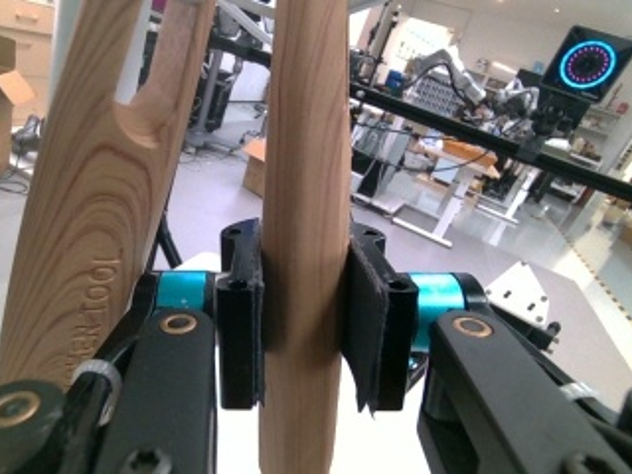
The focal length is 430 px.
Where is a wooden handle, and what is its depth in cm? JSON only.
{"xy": [318, 216], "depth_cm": 8.5}
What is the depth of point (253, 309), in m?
0.079
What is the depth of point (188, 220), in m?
2.405
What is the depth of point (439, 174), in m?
4.702
